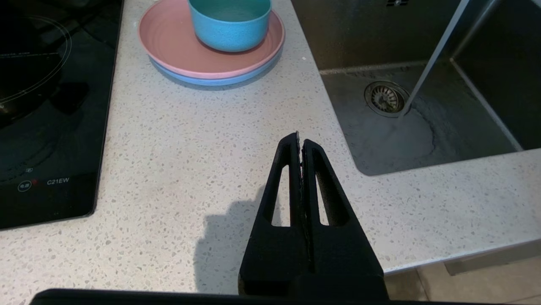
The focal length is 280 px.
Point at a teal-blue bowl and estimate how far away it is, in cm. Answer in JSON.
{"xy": [241, 29], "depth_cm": 33.0}
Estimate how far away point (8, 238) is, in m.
0.231
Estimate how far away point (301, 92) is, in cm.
34.3
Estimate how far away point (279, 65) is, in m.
0.366
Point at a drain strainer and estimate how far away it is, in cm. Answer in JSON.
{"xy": [386, 95], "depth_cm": 65.8}
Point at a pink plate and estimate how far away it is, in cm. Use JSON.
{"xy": [173, 47], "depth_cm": 35.9}
